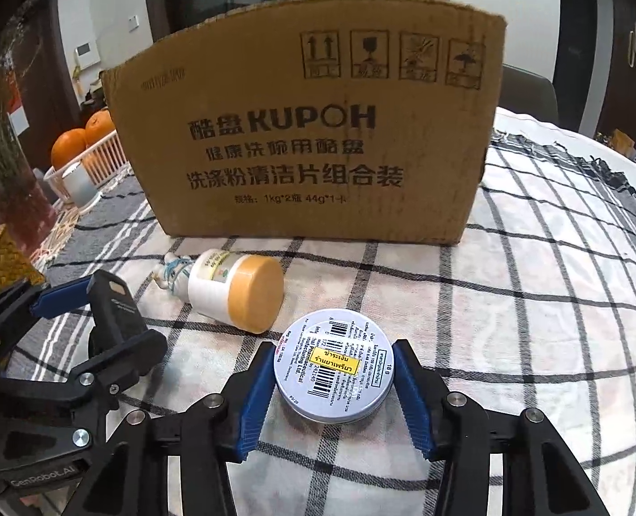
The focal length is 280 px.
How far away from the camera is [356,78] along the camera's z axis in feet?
0.34

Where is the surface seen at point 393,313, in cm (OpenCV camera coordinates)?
(4.2, 3.1, 14.6)

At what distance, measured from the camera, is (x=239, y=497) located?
0.283 ft

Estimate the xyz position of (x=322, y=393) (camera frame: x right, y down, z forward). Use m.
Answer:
(0.001, 0.049, 0.092)

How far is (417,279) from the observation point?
15.9 cm

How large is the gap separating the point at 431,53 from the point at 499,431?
0.14m

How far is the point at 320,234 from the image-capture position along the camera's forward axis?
185mm

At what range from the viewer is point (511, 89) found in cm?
43.4

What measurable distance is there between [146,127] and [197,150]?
41 millimetres

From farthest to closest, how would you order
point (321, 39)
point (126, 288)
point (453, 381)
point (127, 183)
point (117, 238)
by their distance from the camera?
point (127, 183)
point (117, 238)
point (126, 288)
point (453, 381)
point (321, 39)

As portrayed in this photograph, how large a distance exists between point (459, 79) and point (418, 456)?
170 millimetres

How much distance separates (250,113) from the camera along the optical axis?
0.12 m

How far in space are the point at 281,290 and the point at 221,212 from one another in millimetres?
75

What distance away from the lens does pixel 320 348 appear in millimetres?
105

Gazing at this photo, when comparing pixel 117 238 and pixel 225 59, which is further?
pixel 117 238

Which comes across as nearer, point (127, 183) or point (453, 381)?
point (453, 381)

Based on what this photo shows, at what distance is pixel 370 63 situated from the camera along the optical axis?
98mm

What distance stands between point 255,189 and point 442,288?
12.8cm

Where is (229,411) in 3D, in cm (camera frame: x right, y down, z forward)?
(-2.8, 4.6, 7.1)

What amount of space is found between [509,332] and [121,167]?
556 mm

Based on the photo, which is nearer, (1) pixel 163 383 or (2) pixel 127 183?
(1) pixel 163 383

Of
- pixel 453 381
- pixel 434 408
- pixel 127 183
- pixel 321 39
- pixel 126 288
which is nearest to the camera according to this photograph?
pixel 434 408

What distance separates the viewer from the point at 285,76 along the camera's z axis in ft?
0.35
